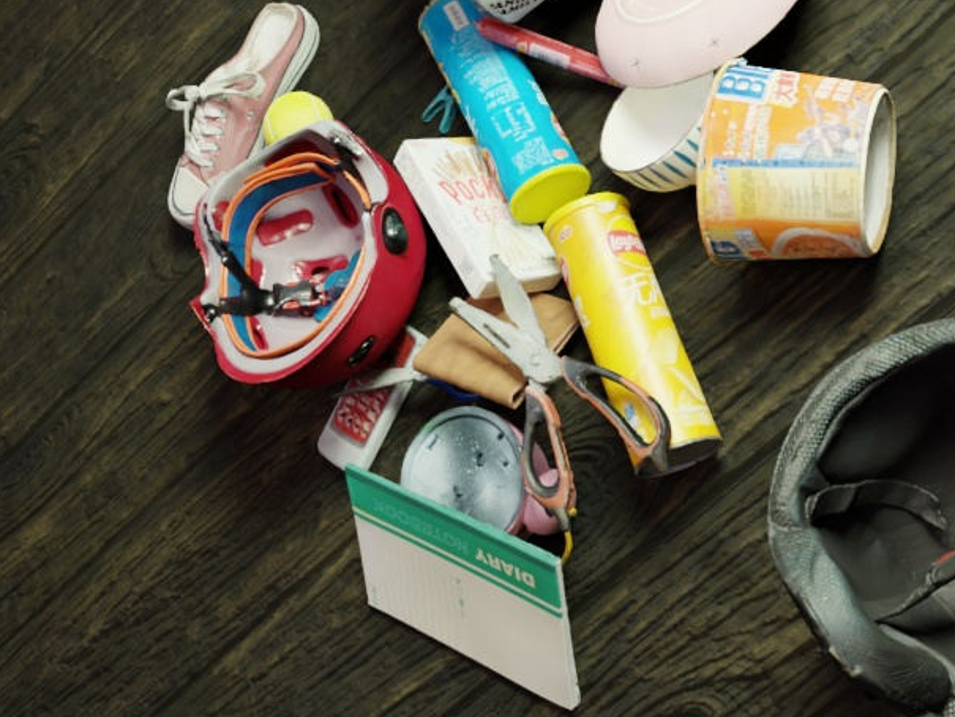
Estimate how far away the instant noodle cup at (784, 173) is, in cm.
103.3
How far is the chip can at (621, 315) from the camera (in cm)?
110.9
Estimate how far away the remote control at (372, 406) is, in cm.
125.3
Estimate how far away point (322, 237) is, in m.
1.153
